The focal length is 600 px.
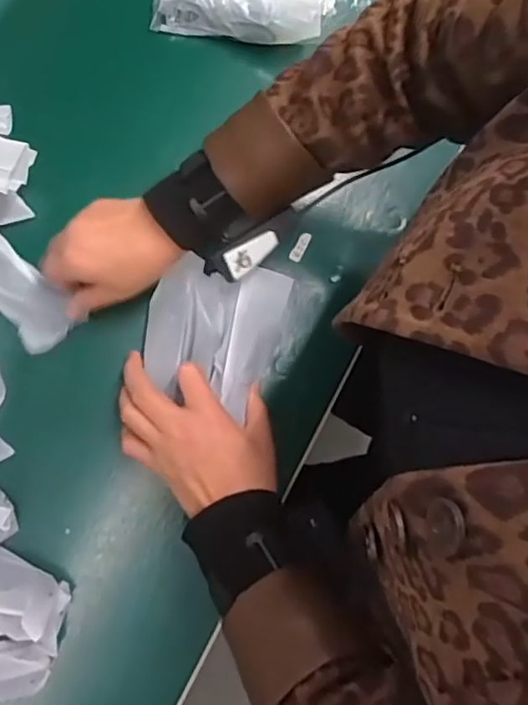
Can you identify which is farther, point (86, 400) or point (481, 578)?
point (86, 400)

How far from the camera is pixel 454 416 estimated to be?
0.26m

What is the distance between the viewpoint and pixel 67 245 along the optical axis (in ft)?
1.40

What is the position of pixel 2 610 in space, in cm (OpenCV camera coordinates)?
(-18.4, 17.4, 43.1)

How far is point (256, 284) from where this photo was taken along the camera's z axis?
0.49m

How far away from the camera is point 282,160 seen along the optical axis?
0.39 m

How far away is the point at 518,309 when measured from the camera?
0.784ft

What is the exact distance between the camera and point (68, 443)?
501 mm

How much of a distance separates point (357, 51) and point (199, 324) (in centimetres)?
23.5

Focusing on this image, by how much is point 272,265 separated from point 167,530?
23.8cm

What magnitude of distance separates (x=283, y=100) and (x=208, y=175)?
70mm

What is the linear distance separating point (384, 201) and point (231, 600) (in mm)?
359

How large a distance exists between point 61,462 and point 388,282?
32.3cm

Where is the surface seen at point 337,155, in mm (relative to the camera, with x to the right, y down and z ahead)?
(46, -130, 388)

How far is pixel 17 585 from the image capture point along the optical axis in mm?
441

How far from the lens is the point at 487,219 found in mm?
257

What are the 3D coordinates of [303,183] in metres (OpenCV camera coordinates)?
(0.026, -0.119, 0.411)

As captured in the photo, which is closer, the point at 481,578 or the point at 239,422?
the point at 481,578

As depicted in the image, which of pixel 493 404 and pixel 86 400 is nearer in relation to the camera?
pixel 493 404

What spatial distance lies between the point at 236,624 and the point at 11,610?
6.39 inches

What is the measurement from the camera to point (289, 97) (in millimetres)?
381
